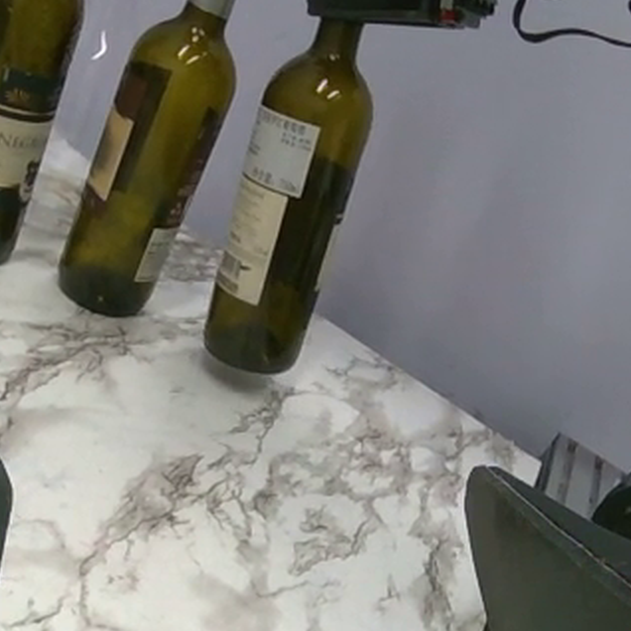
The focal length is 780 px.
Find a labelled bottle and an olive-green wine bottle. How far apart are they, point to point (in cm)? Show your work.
Labelled bottle: at (314, 120), depth ≈ 47.9 cm
Olive-green wine bottle: at (177, 88), depth ≈ 50.7 cm
Gap in the image plane ≈ 9.3 cm
Depth gap = 50.7 - 47.9 = 2.8 cm
Total distance = sqrt(gap in the image plane^2 + depth gap^2) = sqrt(9.3^2 + 2.8^2) = 9.7 cm
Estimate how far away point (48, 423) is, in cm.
46.6
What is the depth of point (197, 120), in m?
0.52
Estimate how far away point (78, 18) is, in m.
0.50
